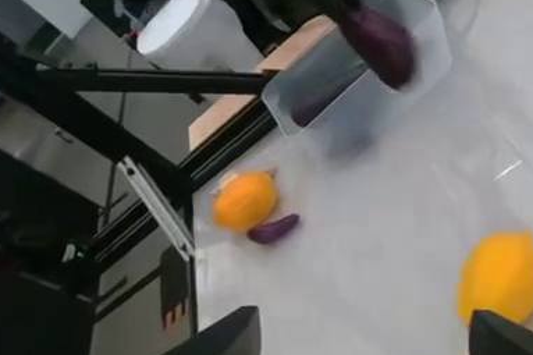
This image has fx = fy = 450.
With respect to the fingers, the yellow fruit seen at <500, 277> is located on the right.
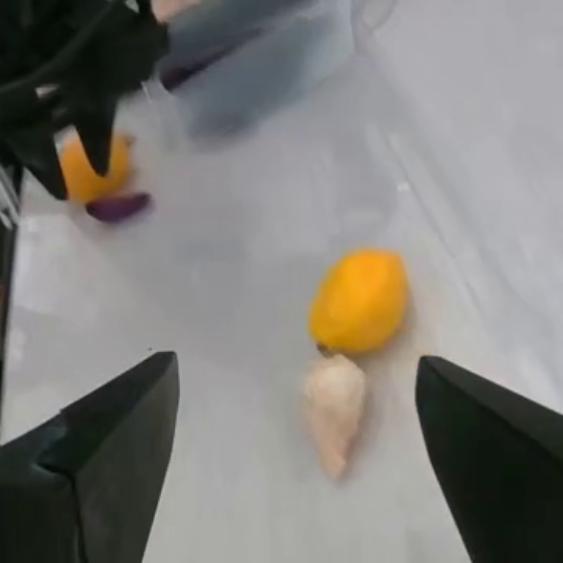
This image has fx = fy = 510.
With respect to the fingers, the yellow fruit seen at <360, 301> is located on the right.
